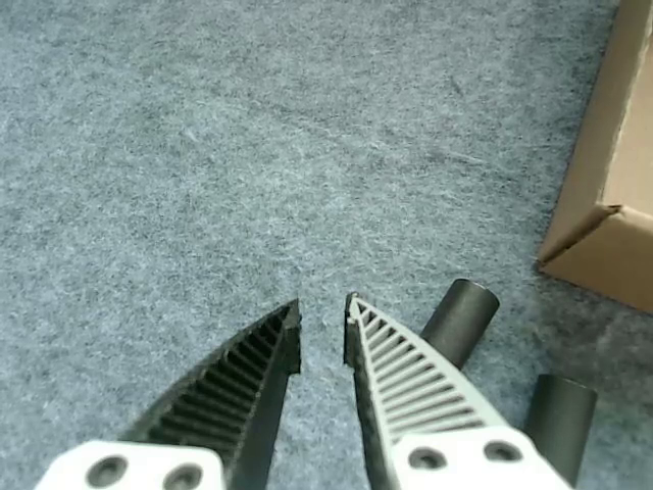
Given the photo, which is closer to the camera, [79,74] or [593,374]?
[593,374]

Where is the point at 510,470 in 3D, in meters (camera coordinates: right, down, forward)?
(0.029, 0.035, 0.072)

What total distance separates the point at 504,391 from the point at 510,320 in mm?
25

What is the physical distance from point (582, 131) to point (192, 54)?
180mm

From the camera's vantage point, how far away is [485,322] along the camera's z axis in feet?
0.514

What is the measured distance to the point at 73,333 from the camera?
0.589 feet

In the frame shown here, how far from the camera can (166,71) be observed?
0.223 metres

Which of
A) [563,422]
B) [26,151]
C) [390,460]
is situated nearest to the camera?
[390,460]

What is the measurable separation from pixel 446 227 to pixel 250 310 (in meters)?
0.084

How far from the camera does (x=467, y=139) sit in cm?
19.7

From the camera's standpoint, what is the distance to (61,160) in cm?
20.9

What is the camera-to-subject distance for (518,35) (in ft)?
0.707

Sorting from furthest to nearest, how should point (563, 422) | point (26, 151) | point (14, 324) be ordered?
point (26, 151), point (14, 324), point (563, 422)

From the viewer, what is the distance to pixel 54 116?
219 millimetres

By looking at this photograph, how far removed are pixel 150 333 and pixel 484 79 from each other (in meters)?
0.178

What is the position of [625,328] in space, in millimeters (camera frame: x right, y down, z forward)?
(107, 29, 164)

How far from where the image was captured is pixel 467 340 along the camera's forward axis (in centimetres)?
15.4

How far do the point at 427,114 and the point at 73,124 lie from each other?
163mm

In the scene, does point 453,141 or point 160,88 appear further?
point 160,88

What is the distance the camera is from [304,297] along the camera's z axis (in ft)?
0.581

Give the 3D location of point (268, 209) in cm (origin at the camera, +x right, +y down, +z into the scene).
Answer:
(-2.4, -1.5, 19.2)

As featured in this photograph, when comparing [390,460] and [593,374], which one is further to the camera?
[593,374]

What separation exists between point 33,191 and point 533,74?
229 mm
